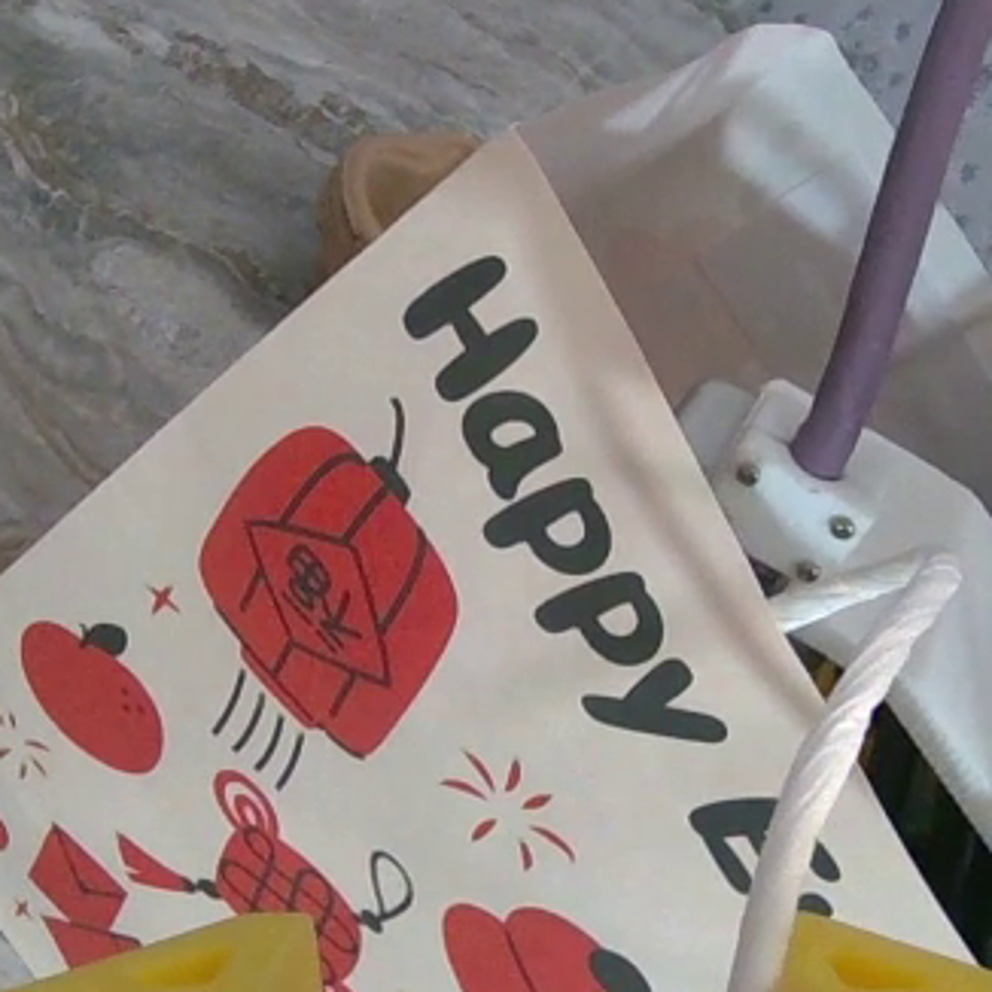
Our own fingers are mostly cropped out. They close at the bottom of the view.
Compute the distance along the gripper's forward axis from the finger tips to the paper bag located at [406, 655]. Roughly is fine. 9 cm.
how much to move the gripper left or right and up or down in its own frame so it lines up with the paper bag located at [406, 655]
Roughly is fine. Left by 2 cm; down by 3 cm.
